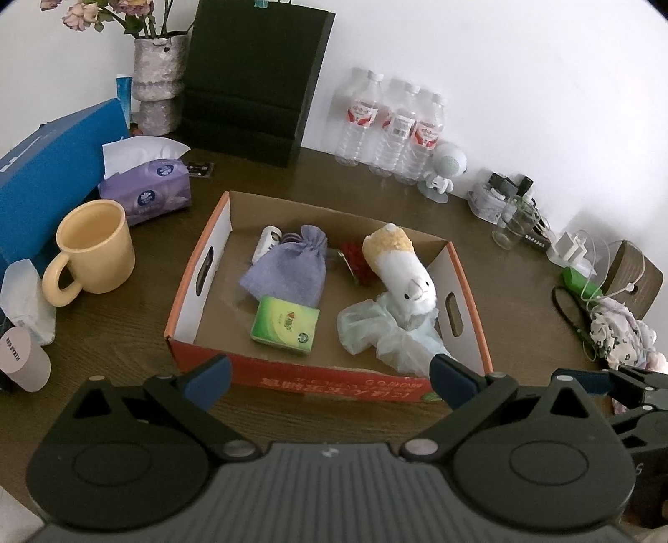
Prompt: Tell me how far into the scene the purple tissue pack @ (146, 192) sits, measured from the camera. [mm]
Response: 364mm

Prompt: Guess how far the yellow mug @ (94, 250) is from the lens. [mm]
Response: 263mm

Prompt: What distance separates the shallow cardboard box @ (196, 288) from the camera? [mm]
Response: 309mm

Prompt: What depth does the camera see the green tissue pack @ (285, 325) at? [mm]
Response: 326mm

Prompt: Please determine how far apart the lavender drawstring pouch @ (290, 267) and the green tissue pack @ (285, 325) are. [mm]
Response: 83mm

Prompt: How far is the small white bottle @ (267, 242) from me, looking through this camera? [mm]
Response: 397mm

Prompt: which is deeper pixel (266, 534) or the lavender drawstring pouch @ (290, 267)
Response: the lavender drawstring pouch @ (290, 267)

